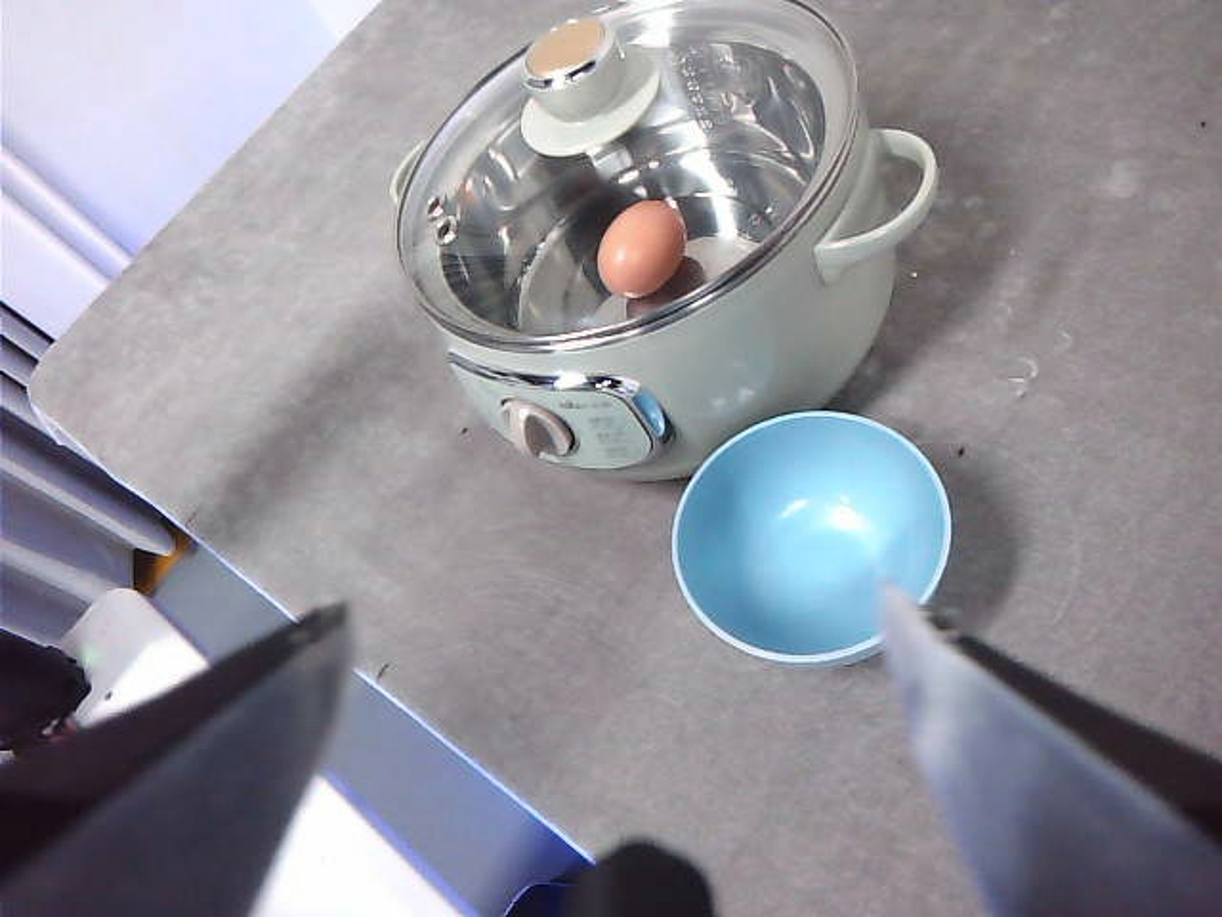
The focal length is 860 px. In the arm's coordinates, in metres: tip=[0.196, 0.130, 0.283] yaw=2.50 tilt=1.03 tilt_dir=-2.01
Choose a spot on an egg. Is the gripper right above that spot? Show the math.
Egg: at (644, 249)
Spot straight below the gripper: (833, 909)
Gap right in the image ≈ -0.046 m
Gap up in the image ≈ 0.299 m
Image right, in the arm's axes = (cos(yaw), sin(yaw)) = (cos(2.50), sin(2.50)) = (-0.801, 0.598)
Image up, in the arm's axes = (-sin(yaw), cos(yaw)) = (-0.598, -0.801)
Move = gap right × image right + gap up × image up = -0.046 × (-0.801, 0.598) + 0.299 × (-0.598, -0.801) = (-0.142, -0.267) m
Target = tip + move = (0.196, 0.130) + (-0.142, -0.267) = (0.054, -0.137) m
Length of the move = √((-0.142)² + (-0.267)²) = 0.302 m
Lined up (within 0.02 m)? 0.302 ≥ 0.02, so no
